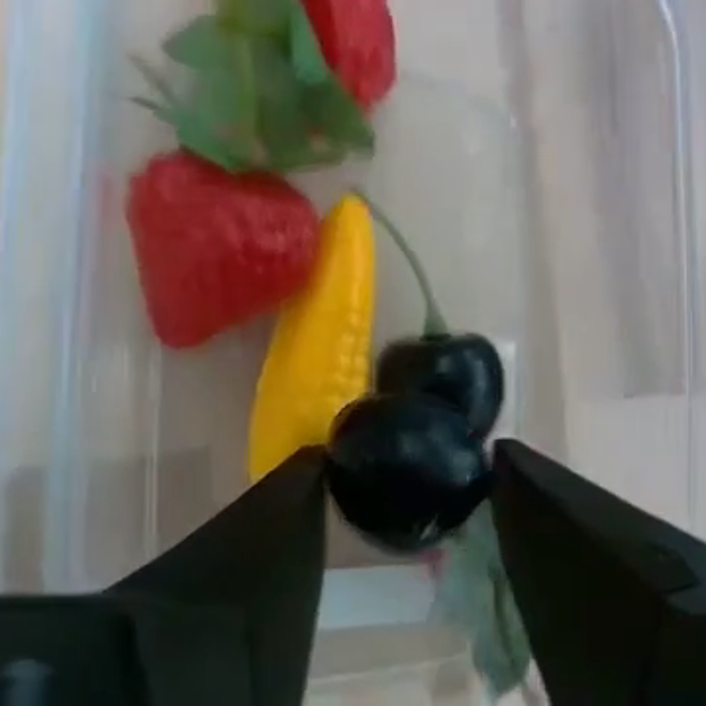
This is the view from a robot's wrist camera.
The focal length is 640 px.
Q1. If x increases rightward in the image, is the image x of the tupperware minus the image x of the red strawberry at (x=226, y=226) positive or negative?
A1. Positive.

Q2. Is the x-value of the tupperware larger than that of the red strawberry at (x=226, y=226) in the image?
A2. Yes.

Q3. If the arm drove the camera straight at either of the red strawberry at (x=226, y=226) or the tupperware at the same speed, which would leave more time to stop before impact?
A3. The tupperware.

